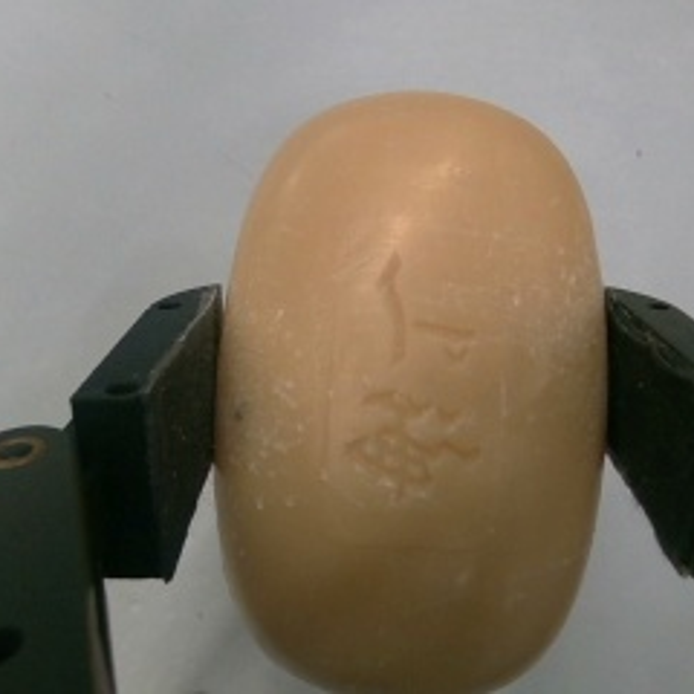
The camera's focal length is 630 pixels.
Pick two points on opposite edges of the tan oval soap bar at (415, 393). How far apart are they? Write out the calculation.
Physical size ~ 5.6 cm
Opposite edges: (221, 393), (602, 393)
Size in the image = 602 - 221 = 381 px
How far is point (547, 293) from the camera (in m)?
0.09
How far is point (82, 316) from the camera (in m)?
0.16
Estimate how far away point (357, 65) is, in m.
0.18
